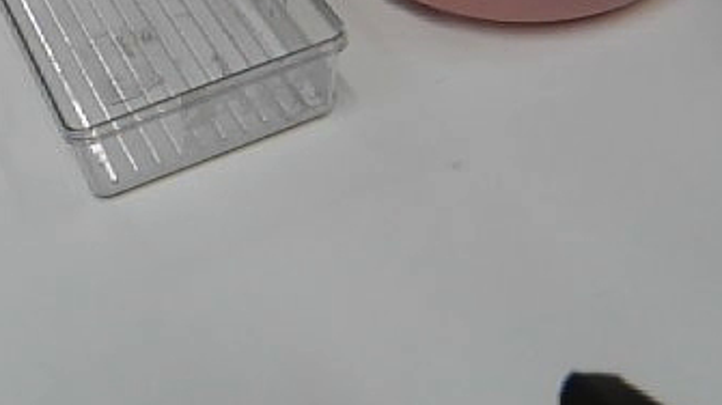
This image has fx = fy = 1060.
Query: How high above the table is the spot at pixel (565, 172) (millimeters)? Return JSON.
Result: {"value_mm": 0}
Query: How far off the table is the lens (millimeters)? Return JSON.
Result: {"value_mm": 360}
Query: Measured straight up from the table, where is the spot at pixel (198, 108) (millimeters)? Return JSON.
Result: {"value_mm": 33}
